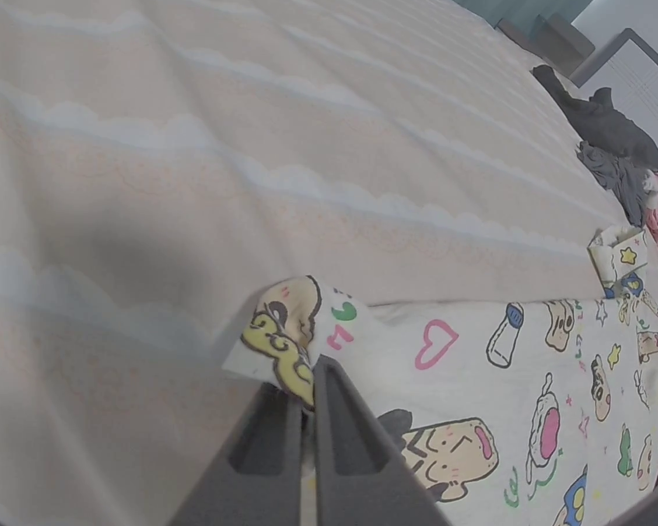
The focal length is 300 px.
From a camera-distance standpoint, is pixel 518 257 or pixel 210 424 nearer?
pixel 210 424

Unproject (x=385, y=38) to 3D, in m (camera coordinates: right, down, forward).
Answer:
(0.066, -0.235, 0.264)

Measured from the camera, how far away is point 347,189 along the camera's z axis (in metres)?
0.145

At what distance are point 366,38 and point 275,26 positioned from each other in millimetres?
107

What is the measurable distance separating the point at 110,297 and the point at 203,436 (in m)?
0.049

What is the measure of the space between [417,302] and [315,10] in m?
0.276

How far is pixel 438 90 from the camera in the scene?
0.846ft

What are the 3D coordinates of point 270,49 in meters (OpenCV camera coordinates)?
(-0.038, -0.140, 0.165)

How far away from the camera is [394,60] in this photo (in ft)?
0.797

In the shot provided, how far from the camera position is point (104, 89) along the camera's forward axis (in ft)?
0.324

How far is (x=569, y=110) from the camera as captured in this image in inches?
22.07

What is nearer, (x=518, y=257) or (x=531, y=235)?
(x=518, y=257)

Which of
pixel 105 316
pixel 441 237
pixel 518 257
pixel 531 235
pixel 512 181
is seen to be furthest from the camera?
pixel 512 181

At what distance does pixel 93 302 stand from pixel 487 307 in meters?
0.156

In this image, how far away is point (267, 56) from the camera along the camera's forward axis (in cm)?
16.1

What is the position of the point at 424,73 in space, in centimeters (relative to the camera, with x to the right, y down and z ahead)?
(10.1, -18.8, 26.2)

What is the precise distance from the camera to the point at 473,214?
0.619ft

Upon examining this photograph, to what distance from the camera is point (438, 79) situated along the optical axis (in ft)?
0.896

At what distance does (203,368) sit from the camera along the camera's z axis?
83 millimetres

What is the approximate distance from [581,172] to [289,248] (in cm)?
55.5

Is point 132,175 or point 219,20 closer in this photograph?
point 132,175

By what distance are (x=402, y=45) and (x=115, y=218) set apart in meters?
0.335

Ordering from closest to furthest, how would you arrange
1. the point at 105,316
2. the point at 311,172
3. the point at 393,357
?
the point at 105,316 < the point at 393,357 < the point at 311,172
